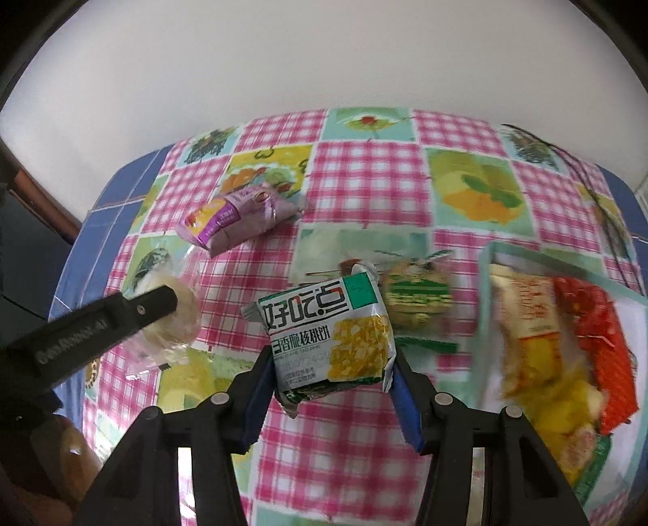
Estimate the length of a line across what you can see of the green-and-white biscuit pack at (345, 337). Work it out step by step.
Actual size ≈ 5.3 cm
Opposite edges: (273, 359), (390, 324)
Apparent size = √((390 − 273)² + (359 − 324)²) = 122 px
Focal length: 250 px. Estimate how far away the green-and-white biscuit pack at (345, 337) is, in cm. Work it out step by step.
Distance = focal length × actual size ÷ apparent size = 250 × 5.3 ÷ 122 = 10.9 cm
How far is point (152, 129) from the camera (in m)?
0.348
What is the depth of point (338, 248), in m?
0.212
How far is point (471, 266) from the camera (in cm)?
18.6
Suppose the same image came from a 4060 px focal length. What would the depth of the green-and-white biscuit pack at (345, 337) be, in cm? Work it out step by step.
Distance = focal length × actual size ÷ apparent size = 4060 × 5.3 ÷ 122 = 176.4 cm
